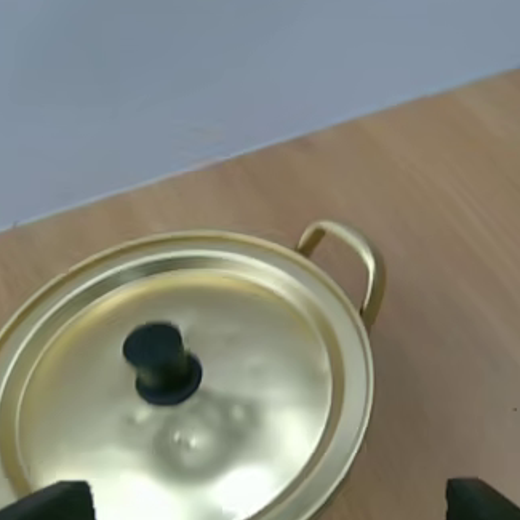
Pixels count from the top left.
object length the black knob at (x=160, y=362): 33 mm
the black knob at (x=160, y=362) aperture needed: 22 mm
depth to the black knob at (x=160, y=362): 232 mm
